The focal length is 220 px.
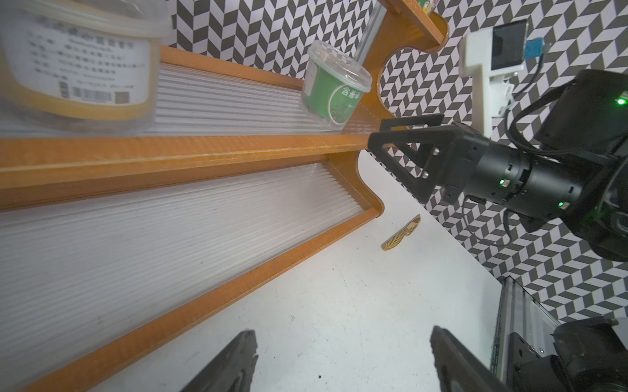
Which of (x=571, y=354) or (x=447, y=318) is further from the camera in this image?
(x=447, y=318)

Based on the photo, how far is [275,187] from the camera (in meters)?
0.377

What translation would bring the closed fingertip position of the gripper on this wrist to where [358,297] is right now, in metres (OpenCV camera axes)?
(0.041, 0.072, 0.228)

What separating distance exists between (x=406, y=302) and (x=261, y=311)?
9.19 inches

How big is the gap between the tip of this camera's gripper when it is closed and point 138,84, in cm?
14.8

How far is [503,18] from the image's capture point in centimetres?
47.5

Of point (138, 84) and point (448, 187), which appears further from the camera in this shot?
point (448, 187)

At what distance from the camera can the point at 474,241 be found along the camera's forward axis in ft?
2.042

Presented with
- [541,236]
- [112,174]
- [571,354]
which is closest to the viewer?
[112,174]

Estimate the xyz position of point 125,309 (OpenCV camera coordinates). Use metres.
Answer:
(-0.181, 0.083, 0.193)

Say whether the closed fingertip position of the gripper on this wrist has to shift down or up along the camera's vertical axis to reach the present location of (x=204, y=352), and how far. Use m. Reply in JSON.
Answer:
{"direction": "down", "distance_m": 0.074}

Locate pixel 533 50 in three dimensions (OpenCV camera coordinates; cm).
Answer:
(18.3, -13.5, 20.0)

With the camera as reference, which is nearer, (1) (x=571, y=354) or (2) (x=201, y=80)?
(2) (x=201, y=80)

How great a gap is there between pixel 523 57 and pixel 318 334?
1.076ft

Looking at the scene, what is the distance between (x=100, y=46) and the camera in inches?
3.66

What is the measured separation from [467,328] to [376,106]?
1.323 ft

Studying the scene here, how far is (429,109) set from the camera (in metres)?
0.615

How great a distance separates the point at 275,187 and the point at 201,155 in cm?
24.3

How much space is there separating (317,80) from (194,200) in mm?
214

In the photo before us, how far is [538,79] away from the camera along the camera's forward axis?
464mm

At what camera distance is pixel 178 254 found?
0.792ft

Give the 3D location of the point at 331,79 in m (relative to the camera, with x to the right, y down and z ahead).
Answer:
(0.001, -0.127, 0.231)

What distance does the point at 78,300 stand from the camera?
0.185m

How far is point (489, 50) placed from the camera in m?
0.193

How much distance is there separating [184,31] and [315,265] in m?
0.452

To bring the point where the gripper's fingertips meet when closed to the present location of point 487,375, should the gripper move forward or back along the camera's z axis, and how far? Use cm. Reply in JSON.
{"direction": "back", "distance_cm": 3.1}

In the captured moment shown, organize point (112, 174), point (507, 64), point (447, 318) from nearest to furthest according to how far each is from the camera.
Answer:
point (112, 174)
point (507, 64)
point (447, 318)
